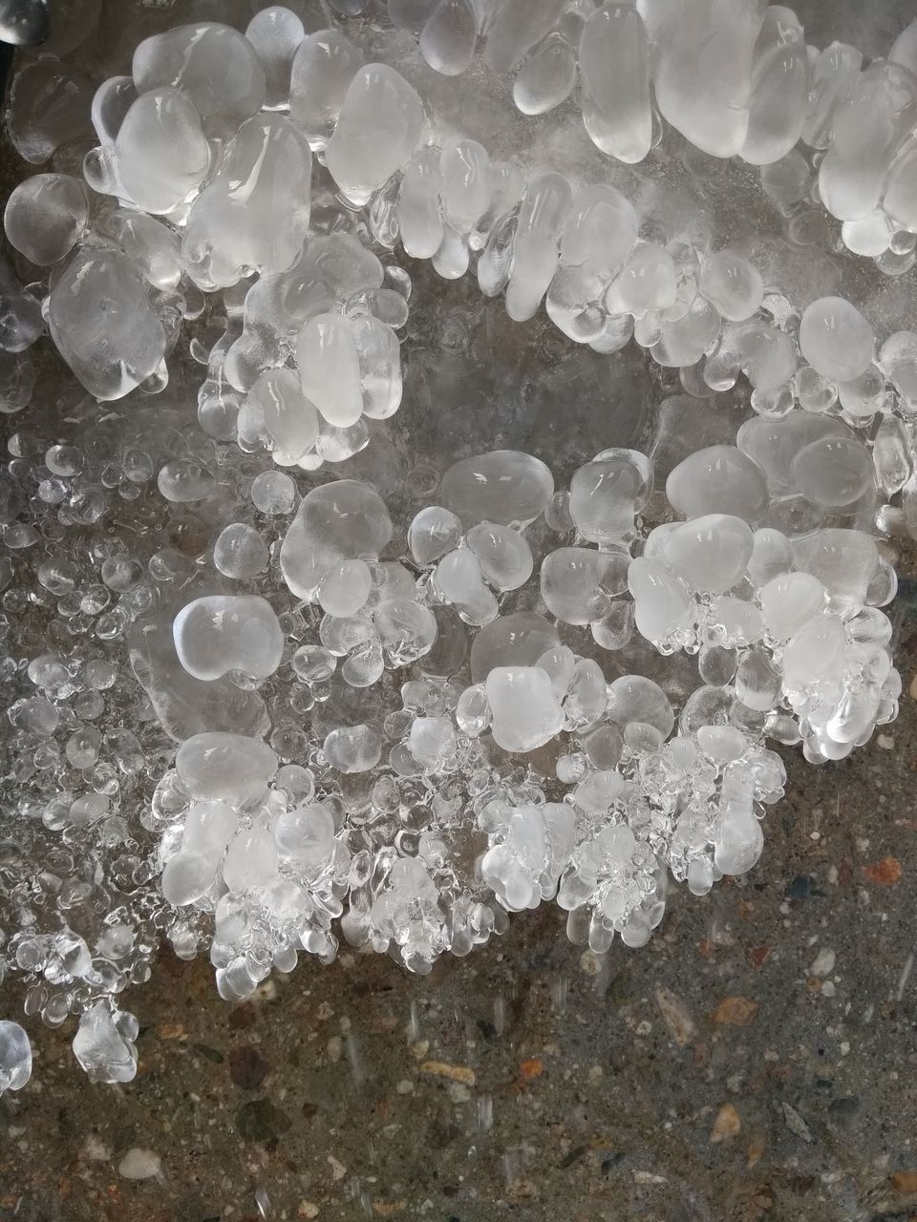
Q: will need to grip the translucent ice bead at (251, 208), how wide is it
[mm]
A: 25mm
Q: Tell me the actual length of the translucent ice bead at (251, 208). [mm]
A: 43mm
